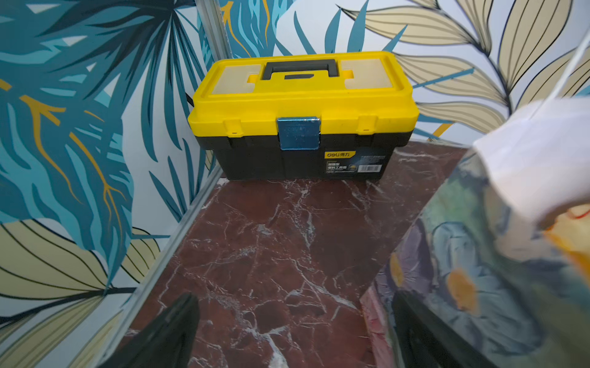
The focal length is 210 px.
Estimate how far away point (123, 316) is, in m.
0.348
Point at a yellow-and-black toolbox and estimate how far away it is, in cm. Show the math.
Pixel: (300, 108)
Edge pixels: (188, 122), (419, 113)
Size in the image = sqrt((419 - 188)**2 + (122 - 113)**2) = 231 px
True size ~ 34.8 cm
Distance from the camera = focal length * true size / size in the image = 210 * 34.8 / 231 = 31.6 cm
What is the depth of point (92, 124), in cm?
27.3
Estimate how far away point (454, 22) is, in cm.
35.5
